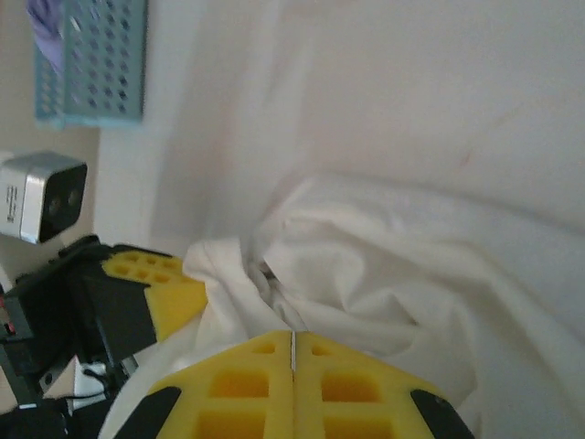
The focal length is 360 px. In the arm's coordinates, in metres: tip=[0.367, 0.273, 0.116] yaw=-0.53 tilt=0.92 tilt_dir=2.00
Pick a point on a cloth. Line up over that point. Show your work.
Cloth: pixel (400, 287)
Where the gripper would land: (445, 299)
Gap right in the picture ≈ -0.020 m
Gap up in the picture ≈ 0.003 m
Picture right, in the arm's axes = (cos(yaw), sin(yaw)) = (cos(-0.53), sin(-0.53)) = (0.863, -0.506)
Picture up, in the arm's axes = (-sin(yaw), cos(yaw)) = (0.506, 0.863)
Move = gap right × picture right + gap up × picture up = -0.020 × (0.863, -0.506) + 0.003 × (0.506, 0.863) = (-0.016, 0.013) m
New position = tip + move = (0.367, 0.273) + (-0.016, 0.013) = (0.351, 0.286) m
Distance to move = √((-0.016)² + 0.013²) = 0.021 m
Lined up before moving (within 0.02 m)? 0.021 ≥ 0.02, so no
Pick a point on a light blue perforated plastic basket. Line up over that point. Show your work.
Light blue perforated plastic basket: pixel (98, 91)
Where the gripper would land: (445, 299)
Gap right in the picture ≈ -0.348 m
Gap up in the picture ≈ 0.171 m
Picture right, in the arm's axes = (cos(yaw), sin(yaw)) = (cos(-0.53), sin(-0.53)) = (0.863, -0.506)
Picture up, in the arm's axes = (-sin(yaw), cos(yaw)) = (0.506, 0.863)
Move = gap right × picture right + gap up × picture up = -0.348 × (0.863, -0.506) + 0.171 × (0.506, 0.863) = (-0.214, 0.324) m
New position = tip + move = (0.367, 0.273) + (-0.214, 0.324) = (0.153, 0.597) m
Distance to move = √((-0.214)² + 0.324²) = 0.388 m
Lined up before moving (within 0.02 m)? 0.388 ≥ 0.02, so no
